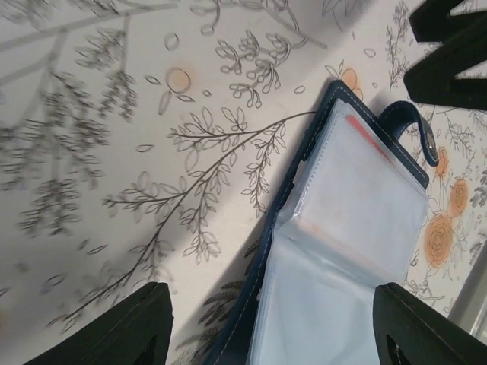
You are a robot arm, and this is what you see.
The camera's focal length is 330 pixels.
Do we move right or left to line up with the card holder @ column 229, row 351?
=> Left
How far ahead of the fingertips is the card holder @ column 229, row 351, measured along the gripper's pointing direction? A rough figure will do.
=> About 23 millimetres
From the hand camera, give the card holder @ column 229, row 351's vertical offset from the gripper centerline. A rough figure will do.
=> 52 millimetres down
